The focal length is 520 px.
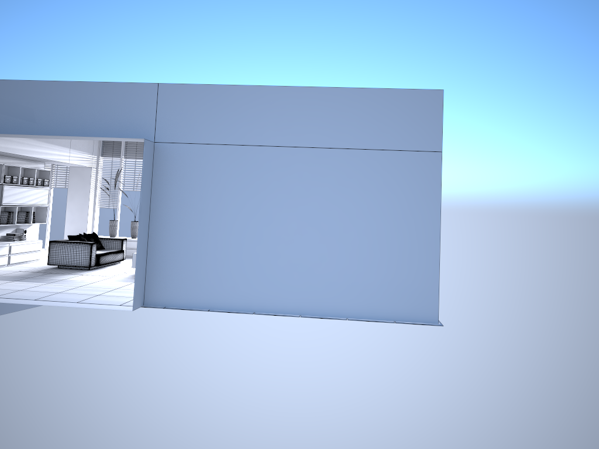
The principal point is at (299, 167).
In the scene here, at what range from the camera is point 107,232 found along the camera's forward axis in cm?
2336

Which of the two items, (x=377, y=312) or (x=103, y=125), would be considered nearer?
(x=377, y=312)

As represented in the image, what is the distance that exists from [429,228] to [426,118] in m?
1.45

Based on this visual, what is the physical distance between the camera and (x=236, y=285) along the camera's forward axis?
687 cm

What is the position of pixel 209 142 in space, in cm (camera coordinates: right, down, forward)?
(-124, -34, 706)

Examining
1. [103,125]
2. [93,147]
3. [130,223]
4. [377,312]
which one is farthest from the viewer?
[130,223]

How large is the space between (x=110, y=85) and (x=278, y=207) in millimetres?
2933

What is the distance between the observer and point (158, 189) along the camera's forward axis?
7.07 metres

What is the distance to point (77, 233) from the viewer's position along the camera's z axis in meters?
13.2

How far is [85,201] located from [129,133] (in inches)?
277

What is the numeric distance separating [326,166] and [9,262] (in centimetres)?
724

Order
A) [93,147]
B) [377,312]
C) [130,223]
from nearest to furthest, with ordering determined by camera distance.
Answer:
[377,312] < [93,147] < [130,223]

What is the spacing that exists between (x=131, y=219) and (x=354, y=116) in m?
20.5

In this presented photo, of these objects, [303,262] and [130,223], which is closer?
[303,262]

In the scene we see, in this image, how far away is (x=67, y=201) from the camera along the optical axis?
1333 centimetres

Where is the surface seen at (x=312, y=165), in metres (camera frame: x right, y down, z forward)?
(0.17, -0.02, 6.91)

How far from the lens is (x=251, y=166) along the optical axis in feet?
22.9

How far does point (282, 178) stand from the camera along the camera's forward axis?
22.7 ft

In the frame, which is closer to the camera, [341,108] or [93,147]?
[341,108]

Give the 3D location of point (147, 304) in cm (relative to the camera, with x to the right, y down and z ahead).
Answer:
(-205, 185, 695)

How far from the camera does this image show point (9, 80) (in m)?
7.39

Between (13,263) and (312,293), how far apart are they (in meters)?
6.92

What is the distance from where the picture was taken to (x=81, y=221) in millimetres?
13258
